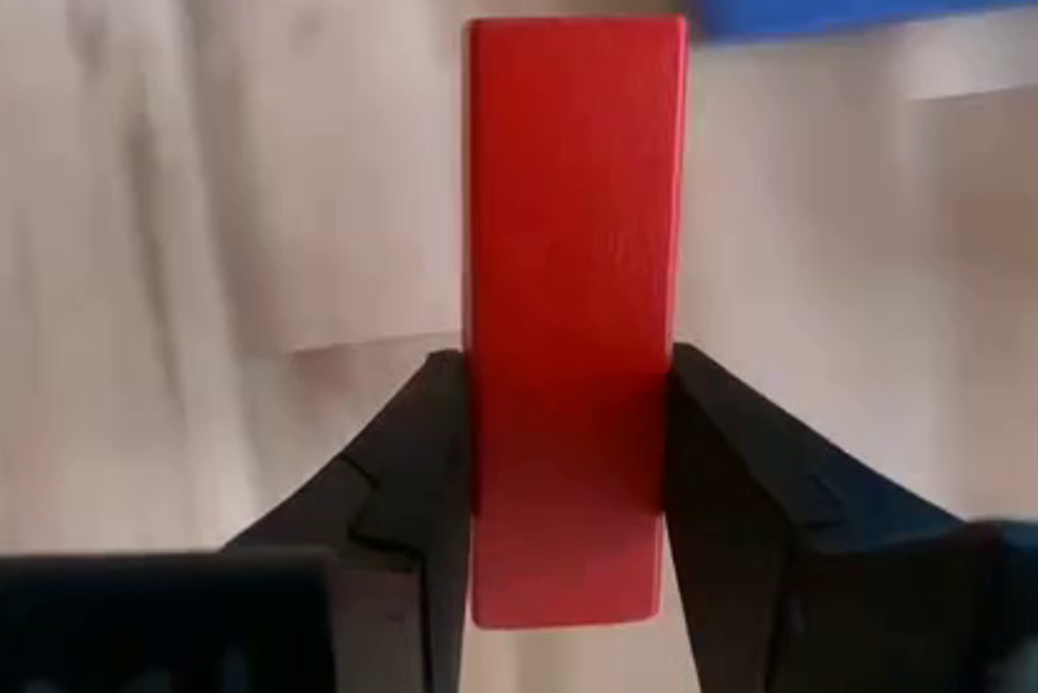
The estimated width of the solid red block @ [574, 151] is 2.3cm.
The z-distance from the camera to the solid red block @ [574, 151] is 8.9cm.
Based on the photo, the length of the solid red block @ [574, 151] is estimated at 7.1cm.
